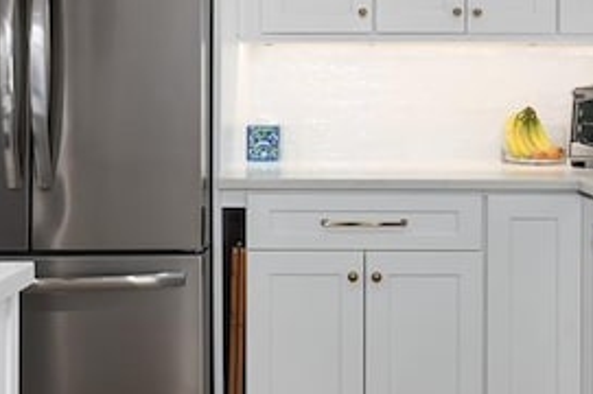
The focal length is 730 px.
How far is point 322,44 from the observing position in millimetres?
2773

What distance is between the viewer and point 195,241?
2169 mm

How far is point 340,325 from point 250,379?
324mm

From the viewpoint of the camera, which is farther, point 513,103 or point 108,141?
point 513,103

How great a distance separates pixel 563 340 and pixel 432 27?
1133 millimetres

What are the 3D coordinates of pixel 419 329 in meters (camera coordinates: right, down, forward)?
(0.38, 0.40, 2.28)

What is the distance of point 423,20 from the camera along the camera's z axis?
8.26 ft

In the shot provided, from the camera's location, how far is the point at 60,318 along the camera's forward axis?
7.23 ft

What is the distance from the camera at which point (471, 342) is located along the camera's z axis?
227 cm

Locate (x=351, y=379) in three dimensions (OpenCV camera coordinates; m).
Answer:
(0.18, 0.55, 2.31)

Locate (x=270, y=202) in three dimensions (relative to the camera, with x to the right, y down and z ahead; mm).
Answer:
(-75, 11, 2285)

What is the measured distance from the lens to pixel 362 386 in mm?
2309

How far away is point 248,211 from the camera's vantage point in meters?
2.30

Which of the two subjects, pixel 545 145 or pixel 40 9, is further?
pixel 545 145

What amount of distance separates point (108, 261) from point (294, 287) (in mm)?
552

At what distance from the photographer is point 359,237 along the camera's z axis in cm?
227

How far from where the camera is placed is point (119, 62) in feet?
6.89

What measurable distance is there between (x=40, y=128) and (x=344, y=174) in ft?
3.07

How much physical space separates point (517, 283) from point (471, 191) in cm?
32

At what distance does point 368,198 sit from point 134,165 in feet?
2.30

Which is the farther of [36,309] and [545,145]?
[545,145]
